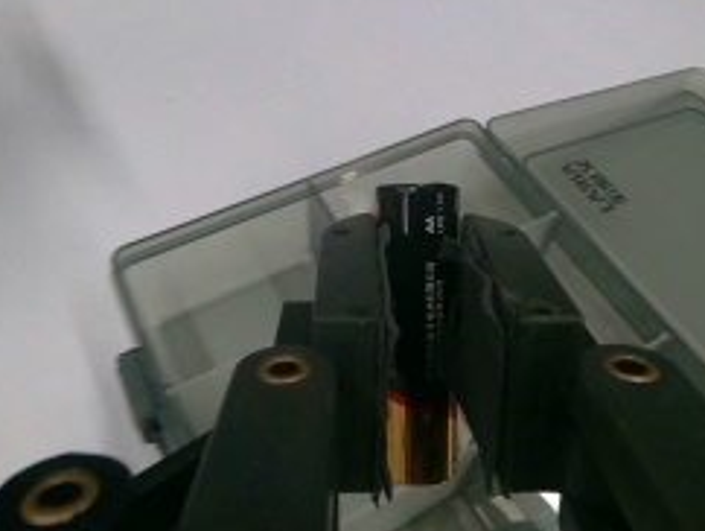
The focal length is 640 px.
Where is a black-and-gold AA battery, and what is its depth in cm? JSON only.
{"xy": [418, 205], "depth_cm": 10.2}
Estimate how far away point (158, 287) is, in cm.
20.4
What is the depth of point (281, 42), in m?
0.313
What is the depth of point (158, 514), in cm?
6.3
